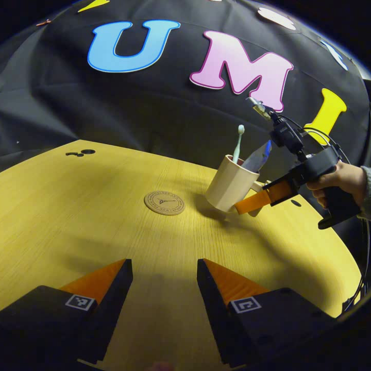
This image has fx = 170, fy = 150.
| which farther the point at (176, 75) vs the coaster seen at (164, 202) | point at (176, 75) |
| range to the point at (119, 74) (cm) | 41 |
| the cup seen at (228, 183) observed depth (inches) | 12 |
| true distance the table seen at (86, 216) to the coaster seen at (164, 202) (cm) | 17 |
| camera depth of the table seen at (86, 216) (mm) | 241 |
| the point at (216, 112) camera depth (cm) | 52 |
